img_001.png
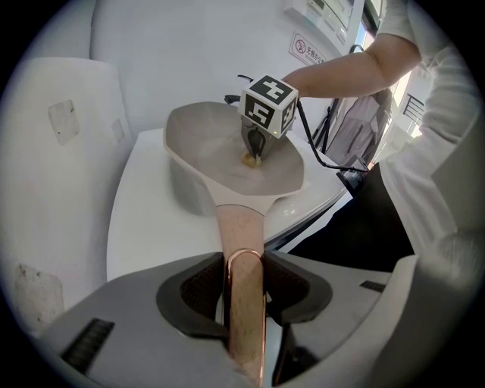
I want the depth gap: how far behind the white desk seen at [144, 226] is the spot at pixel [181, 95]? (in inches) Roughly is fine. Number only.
6
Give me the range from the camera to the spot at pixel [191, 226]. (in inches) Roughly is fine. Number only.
5
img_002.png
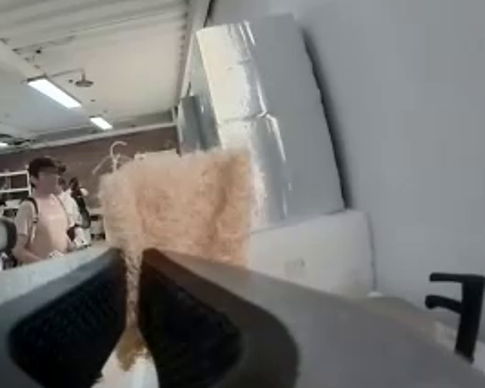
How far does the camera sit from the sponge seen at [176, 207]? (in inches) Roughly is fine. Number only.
5
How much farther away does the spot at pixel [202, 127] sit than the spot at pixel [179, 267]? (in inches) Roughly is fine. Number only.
42
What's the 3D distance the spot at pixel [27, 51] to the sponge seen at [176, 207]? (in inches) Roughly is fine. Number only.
122
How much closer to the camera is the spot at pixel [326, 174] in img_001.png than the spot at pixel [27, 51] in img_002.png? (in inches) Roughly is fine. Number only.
63
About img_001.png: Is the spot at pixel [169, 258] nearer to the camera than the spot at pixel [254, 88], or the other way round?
spot at pixel [169, 258]
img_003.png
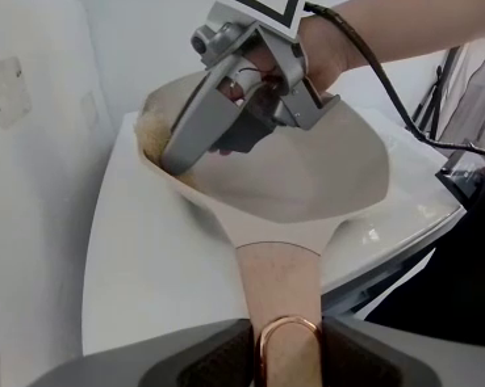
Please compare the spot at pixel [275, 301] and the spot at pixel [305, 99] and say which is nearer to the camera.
spot at pixel [275, 301]
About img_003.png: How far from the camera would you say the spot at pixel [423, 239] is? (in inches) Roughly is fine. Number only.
8
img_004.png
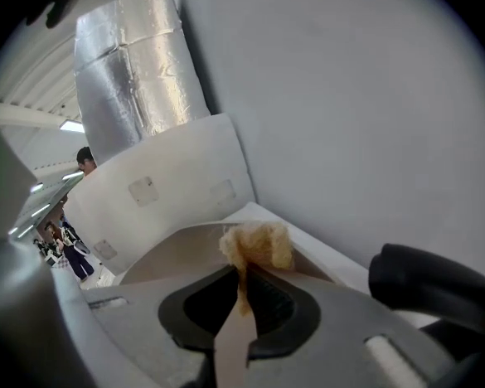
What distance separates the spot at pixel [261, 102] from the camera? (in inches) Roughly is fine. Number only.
8
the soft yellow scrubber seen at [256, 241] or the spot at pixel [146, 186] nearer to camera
soft yellow scrubber seen at [256, 241]
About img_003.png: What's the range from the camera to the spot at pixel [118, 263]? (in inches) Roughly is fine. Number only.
6
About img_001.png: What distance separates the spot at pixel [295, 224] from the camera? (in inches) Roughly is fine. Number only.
7
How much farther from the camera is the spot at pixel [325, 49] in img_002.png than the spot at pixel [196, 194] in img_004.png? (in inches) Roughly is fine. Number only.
22
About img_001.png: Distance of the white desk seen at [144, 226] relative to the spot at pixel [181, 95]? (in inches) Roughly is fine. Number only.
16
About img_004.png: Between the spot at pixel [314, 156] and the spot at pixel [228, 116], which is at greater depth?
spot at pixel [228, 116]
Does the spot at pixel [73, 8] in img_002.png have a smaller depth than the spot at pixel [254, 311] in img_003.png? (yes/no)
No.
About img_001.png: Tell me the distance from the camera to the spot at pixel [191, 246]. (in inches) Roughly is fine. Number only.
5
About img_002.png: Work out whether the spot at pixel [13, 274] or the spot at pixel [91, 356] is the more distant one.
spot at pixel [91, 356]
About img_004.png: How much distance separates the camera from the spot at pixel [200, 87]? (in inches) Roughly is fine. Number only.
12
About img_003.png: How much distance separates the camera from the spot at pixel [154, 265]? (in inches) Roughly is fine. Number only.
6
